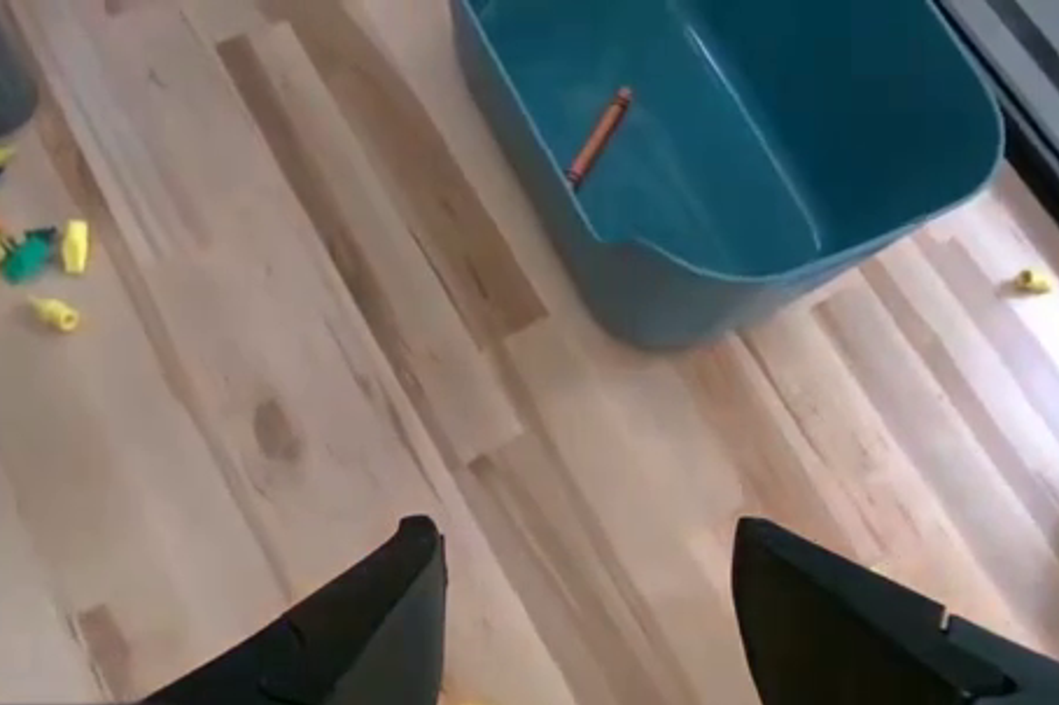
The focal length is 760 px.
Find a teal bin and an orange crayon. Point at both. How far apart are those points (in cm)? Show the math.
Teal bin: pixel (808, 136), depth ≈ 43.0 cm
Orange crayon: pixel (616, 108), depth ≈ 44.1 cm
Gap in the image plane ≈ 11.0 cm
Depth gap = 44.1 - 43.0 = 1.1 cm
Distance = sqrt(gap in the image plane^2 + depth gap^2) = sqrt(11.0^2 + 1.1^2) = 11.1 cm
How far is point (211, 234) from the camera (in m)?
0.392
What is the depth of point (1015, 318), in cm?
44.6
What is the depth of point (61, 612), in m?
0.333
